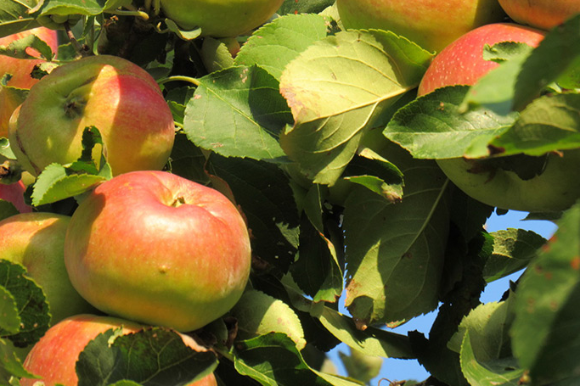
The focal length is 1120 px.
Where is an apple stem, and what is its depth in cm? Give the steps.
Pixel: (180, 79)
Edges: (160, 79), (199, 81)
Size in the image = √((199 − 160)² + (81 − 79)²) = 39 px
Actual size ≈ 1.8 cm
Distance from the camera = focal length × actual size / size in the image = 1120 × 1.8 / 39 = 51.7 cm
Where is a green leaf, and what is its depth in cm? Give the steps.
Pixel: (396, 243)
Edges: (380, 321), (413, 159)
Size in the image = √((413 − 380)² + (321 − 159)²) = 165 px
Actual size ≈ 7.3 cm
Distance from the camera = focal length × actual size / size in the image = 1120 × 7.3 / 165 = 49.6 cm
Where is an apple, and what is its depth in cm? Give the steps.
Pixel: (158, 250)
Edges: (68, 232), (248, 269)
Size in the image = √((248 − 68)² + (269 − 232)²) = 184 px
Actual size ≈ 7.0 cm
Distance from the camera = focal length × actual size / size in the image = 1120 × 7.0 / 184 = 42.6 cm
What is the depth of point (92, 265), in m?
0.427
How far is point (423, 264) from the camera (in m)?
0.490
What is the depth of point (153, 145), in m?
0.469
